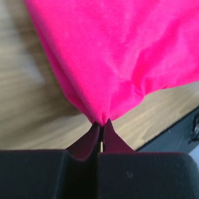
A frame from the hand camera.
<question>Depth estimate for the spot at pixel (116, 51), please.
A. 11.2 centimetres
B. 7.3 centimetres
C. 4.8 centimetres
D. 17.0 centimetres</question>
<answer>D.</answer>
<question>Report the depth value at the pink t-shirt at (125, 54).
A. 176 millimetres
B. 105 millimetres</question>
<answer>A.</answer>
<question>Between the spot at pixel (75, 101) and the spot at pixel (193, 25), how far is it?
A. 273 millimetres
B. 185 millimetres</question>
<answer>B.</answer>
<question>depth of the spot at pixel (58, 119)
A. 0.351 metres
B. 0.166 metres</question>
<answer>B.</answer>
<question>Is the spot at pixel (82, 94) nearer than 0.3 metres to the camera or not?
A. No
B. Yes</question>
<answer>B.</answer>
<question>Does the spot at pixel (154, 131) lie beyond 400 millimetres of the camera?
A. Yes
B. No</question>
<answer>B.</answer>
